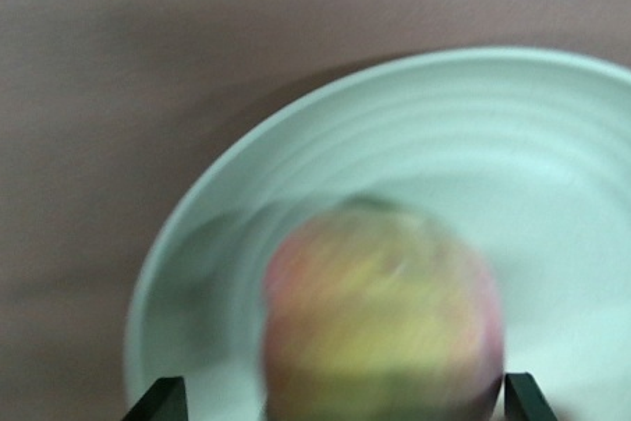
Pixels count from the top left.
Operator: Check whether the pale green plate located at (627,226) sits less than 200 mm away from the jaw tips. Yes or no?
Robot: yes
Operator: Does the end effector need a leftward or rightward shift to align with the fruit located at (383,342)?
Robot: right
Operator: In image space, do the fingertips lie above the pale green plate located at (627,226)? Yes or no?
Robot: no
